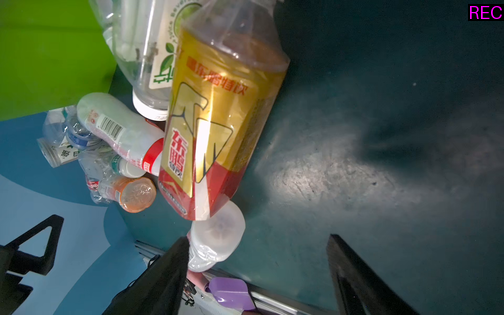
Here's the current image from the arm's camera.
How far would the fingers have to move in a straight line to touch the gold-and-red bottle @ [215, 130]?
The Euclidean distance from the gripper fingertips to the gold-and-red bottle @ [215, 130] is 2.4 in.

